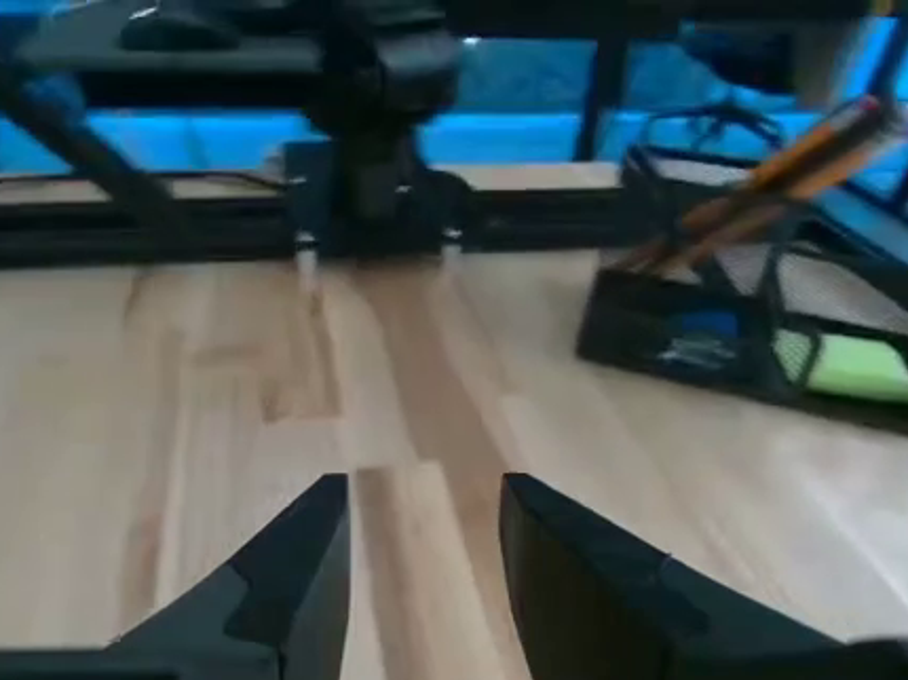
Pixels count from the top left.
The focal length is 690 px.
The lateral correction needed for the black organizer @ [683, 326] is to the right.
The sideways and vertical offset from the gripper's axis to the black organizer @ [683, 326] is 171 mm right and 56 mm down.
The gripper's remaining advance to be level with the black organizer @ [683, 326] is 292 mm.
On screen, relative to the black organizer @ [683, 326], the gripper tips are lower.
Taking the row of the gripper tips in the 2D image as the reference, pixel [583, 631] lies below it.
